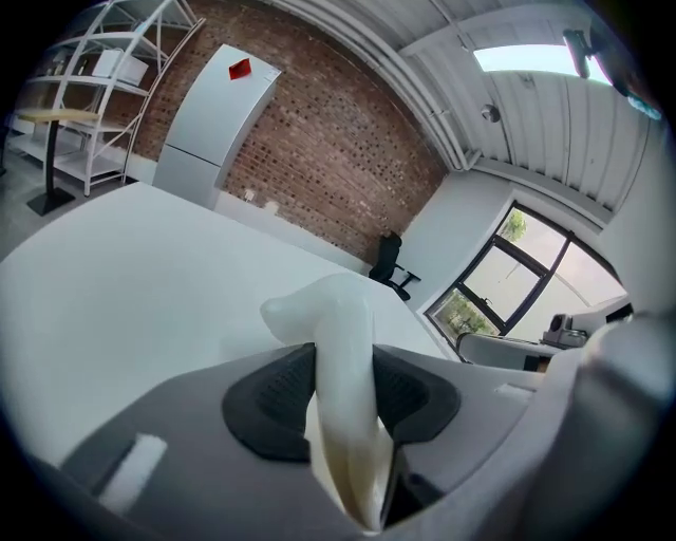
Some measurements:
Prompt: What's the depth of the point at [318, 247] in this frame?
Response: 86.7 in

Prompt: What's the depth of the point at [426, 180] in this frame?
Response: 80.8 in

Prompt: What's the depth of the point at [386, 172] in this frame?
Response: 72.5 in

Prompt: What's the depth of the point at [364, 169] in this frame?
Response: 69.1 in

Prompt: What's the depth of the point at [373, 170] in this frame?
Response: 70.4 in

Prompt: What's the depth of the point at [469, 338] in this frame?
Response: 4.3 in

